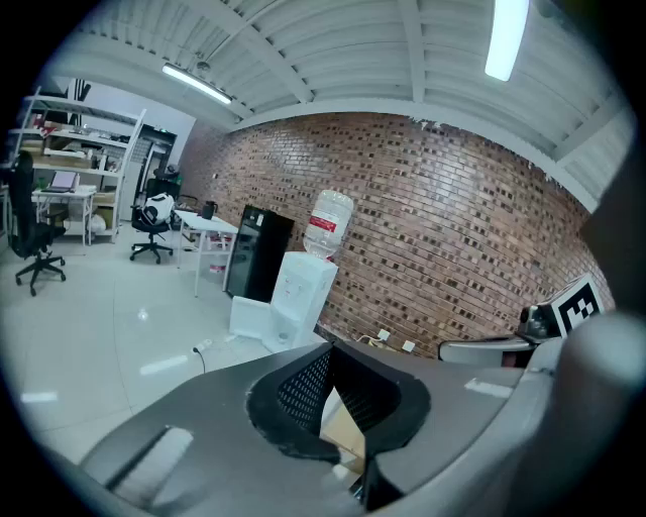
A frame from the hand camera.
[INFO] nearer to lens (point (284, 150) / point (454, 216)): Point (454, 216).
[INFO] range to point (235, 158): 2.13 m.
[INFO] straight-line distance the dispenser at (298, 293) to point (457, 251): 1.21 m.
